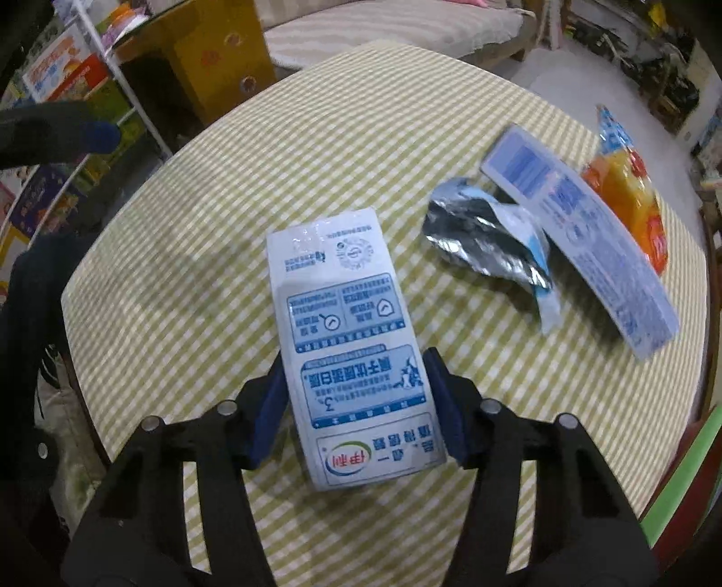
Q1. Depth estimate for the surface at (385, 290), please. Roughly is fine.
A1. It's 106 mm away.

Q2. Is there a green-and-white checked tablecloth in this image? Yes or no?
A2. Yes.

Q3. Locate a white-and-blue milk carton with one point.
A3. (348, 334)

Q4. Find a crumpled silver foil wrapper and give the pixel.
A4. (488, 235)

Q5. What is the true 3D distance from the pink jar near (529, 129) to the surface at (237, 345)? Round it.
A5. I don't see a pink jar.

